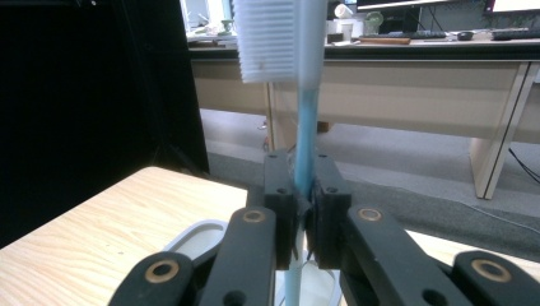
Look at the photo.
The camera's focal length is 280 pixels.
[INFO] camera depth of pixel x=126, y=19: 1.14 m
[INFO] distance pixel x=127, y=227 to pixel x=431, y=191: 1.57 m
[INFO] pixel x=434, y=211 distance to camera: 1.40 m
[INFO] pixel x=127, y=227 range from camera: 0.45 m
[INFO] true distance pixel x=212, y=121 to pixel x=126, y=19: 1.73 m
[INFO] farthest of pixel x=292, y=128 and pixel x=431, y=191: Pixel x=292, y=128
[INFO] camera depth of pixel x=212, y=121: 2.85 m
[INFO] depth of pixel x=243, y=110: 1.89 m
